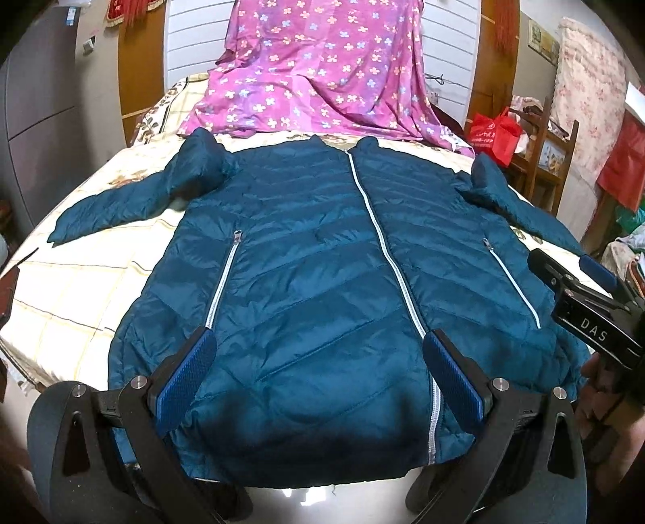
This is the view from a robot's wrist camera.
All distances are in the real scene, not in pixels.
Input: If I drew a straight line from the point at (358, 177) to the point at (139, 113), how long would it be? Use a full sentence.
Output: The distance from the point at (358, 177) to the point at (139, 113) is 141 cm.
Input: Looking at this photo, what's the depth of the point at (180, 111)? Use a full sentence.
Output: The image puts the point at (180, 111) at a depth of 81 cm.
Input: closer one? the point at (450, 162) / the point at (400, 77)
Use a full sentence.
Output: Out of the point at (450, 162) and the point at (400, 77), closest to the camera is the point at (450, 162).
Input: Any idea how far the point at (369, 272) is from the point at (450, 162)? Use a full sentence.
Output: The 3D distance between the point at (369, 272) and the point at (450, 162) comes to 71 cm.
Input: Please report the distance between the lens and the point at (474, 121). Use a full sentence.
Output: In camera coordinates, the point at (474, 121) has a depth of 112 cm.
